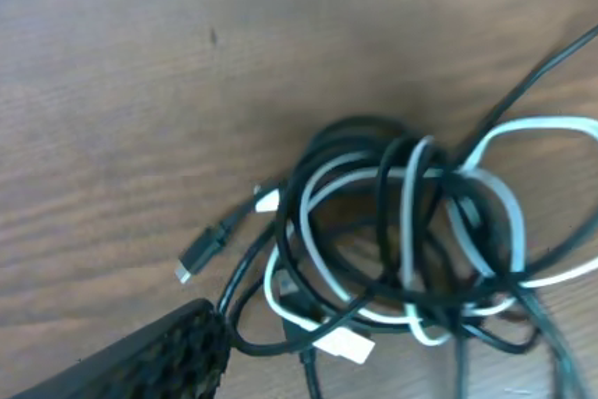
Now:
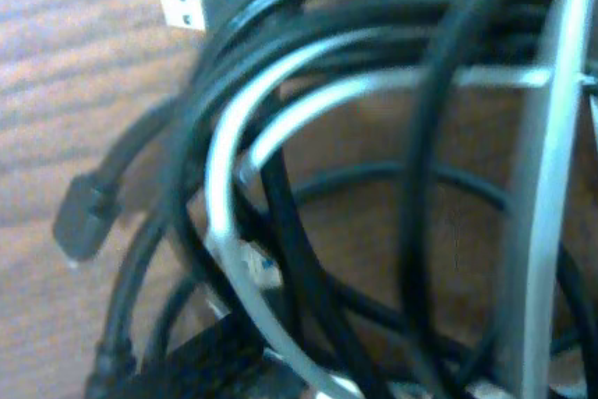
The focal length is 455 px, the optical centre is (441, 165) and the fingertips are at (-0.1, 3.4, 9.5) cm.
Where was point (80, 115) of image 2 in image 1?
[193, 205]
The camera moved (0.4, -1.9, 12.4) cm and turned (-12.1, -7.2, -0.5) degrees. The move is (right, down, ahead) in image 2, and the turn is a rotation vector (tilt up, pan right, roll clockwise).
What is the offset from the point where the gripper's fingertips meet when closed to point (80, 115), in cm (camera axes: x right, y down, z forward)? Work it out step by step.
Match in image 1: (193, 205)
Lens distortion: small
Corrected for the turn = (193, 205) rotated by (12.1, 7.2, 0.5) degrees = (262, 107)
Parallax in x = 262 - 80 = 182 px
Pixels from centre = 262 - 441 = -179 px
Depth = (focal length × move right - pixels from centre × move ahead) / parallax = (455 × 0.4 - (-179) × 12.4) / 182 = (182 - (-2219.6)) / 182 = 2401.6 / 182 = 13.2 cm
Right of the camera = (x - centre x) × depth / focal length = (80 - 441) × 13.2 / 455 = -10.5 cm
Down from the camera = (y - centre y) × depth / focal length = (115 - 165) × 13.2 / 455 = -1.5 cm
Offset = (right, down, depth) - fingertips = (-10.5, -1.5, 13.2) - (-0.1, 3.4, 9.5) = (-10.4, -4.9, 3.7) cm
Is that point where the fingertips would close? no
